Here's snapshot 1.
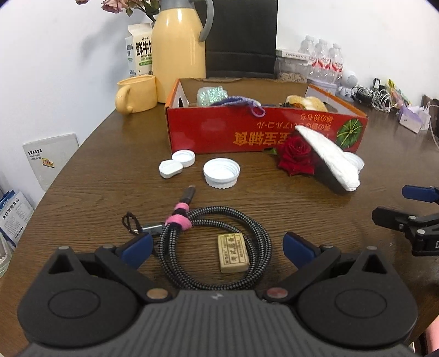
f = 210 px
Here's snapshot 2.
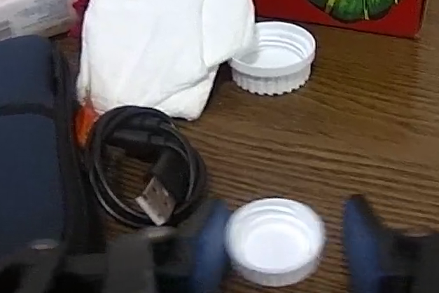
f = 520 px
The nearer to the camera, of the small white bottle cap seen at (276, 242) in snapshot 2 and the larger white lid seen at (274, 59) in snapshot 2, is the small white bottle cap.
